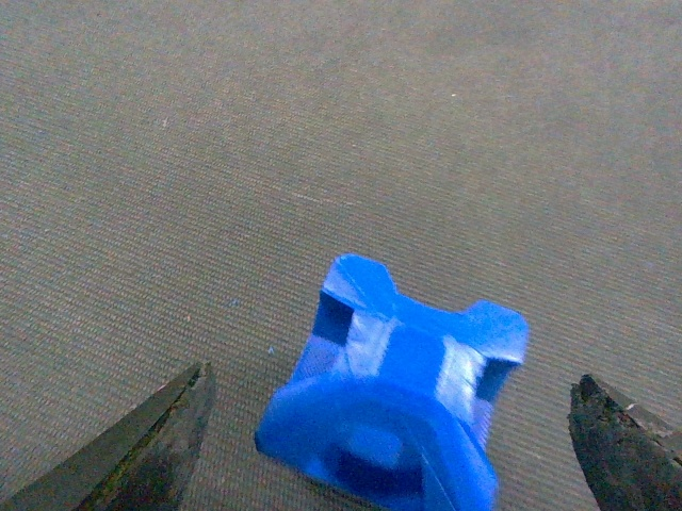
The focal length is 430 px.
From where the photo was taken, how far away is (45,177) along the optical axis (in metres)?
0.201

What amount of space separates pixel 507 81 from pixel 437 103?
49 mm

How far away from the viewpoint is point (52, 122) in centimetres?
21.7

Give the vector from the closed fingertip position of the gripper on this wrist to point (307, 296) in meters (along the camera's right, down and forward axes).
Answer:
(-0.026, -0.010, 0.074)

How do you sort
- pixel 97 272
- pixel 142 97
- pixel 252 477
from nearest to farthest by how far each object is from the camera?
pixel 252 477 → pixel 97 272 → pixel 142 97

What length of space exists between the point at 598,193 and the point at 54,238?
254 mm

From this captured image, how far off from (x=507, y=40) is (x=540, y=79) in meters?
0.037

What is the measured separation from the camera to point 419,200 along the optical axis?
0.202 meters

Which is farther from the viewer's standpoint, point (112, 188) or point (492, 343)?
point (112, 188)

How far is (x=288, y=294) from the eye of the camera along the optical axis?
0.578 ft

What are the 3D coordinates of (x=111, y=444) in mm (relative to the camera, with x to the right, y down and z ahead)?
(-40, 30, 71)

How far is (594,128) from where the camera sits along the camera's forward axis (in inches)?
9.08

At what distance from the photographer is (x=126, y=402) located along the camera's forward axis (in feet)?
0.501

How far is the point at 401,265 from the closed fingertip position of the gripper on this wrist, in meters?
0.087

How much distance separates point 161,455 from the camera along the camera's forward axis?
7.7 cm

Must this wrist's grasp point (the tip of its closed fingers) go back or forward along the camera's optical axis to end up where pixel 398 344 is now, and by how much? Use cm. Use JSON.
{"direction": "back", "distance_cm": 2.2}

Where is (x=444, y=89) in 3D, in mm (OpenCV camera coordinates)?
(54, -99, 239)

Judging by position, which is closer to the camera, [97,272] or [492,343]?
[492,343]

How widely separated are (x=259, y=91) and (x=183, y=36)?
66 mm

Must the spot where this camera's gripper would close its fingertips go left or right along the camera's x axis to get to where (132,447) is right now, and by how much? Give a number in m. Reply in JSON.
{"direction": "left", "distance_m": 0.045}

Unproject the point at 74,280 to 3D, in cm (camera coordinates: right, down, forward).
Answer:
(-11.4, 0.7, 17.6)

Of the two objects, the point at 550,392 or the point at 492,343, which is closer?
the point at 492,343

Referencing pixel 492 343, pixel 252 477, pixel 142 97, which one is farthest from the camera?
pixel 142 97

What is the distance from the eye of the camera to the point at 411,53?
252mm

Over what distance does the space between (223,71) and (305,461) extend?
217mm

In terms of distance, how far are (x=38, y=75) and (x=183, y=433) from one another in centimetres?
24.5

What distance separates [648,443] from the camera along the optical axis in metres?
0.076
